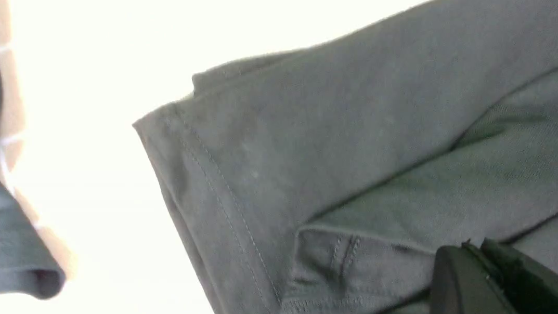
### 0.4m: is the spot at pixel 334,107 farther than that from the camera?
No.

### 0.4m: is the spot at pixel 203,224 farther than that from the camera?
No.

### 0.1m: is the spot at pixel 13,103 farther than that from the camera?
Yes.

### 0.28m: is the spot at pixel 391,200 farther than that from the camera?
No.

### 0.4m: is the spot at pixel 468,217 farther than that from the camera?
No.

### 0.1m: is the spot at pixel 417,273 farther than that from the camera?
Yes.

